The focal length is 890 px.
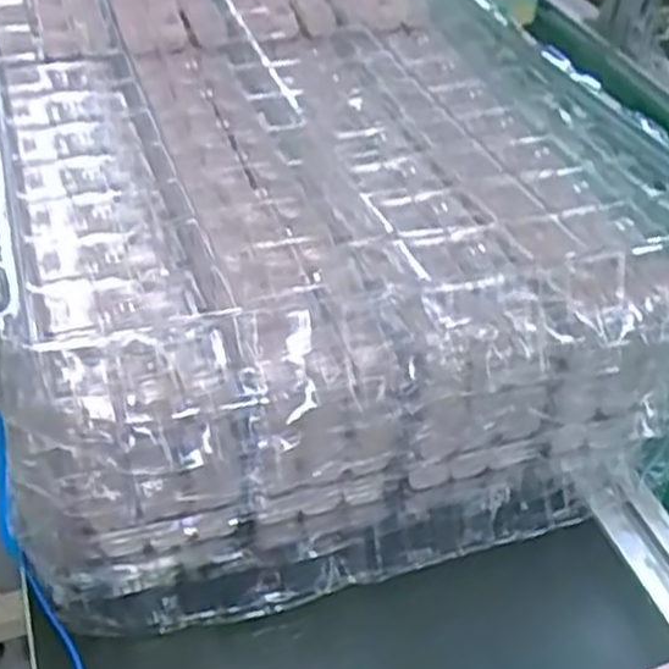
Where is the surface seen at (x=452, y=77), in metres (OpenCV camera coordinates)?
(0.078, -0.169, 0.600)

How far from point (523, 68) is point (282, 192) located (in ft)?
0.588

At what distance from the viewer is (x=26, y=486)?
35.7 centimetres

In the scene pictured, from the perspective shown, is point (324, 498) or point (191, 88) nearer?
point (324, 498)

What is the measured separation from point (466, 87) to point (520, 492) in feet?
0.907

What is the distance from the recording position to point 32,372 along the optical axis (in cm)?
34.8

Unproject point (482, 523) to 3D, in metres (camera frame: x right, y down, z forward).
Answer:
(0.077, 0.098, 0.457)

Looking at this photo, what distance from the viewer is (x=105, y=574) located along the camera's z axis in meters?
0.405

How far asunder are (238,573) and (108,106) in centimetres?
28.5

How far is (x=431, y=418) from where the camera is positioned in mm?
412

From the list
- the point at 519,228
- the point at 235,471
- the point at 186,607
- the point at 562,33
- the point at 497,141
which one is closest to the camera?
the point at 235,471

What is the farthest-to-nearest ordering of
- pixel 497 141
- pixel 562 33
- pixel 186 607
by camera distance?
1. pixel 562 33
2. pixel 497 141
3. pixel 186 607

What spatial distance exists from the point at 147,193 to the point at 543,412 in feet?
0.766

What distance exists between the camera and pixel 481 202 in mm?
500

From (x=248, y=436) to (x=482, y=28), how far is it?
393 millimetres

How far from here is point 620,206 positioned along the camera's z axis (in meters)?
0.481

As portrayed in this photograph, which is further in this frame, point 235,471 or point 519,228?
point 519,228

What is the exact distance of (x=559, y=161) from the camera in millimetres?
506

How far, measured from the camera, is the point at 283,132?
520 millimetres

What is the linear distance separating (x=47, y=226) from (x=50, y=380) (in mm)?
129

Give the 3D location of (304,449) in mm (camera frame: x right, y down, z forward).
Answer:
(-14, 53, 402)

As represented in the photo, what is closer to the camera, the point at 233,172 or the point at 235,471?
the point at 235,471

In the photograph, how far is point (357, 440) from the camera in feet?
1.348
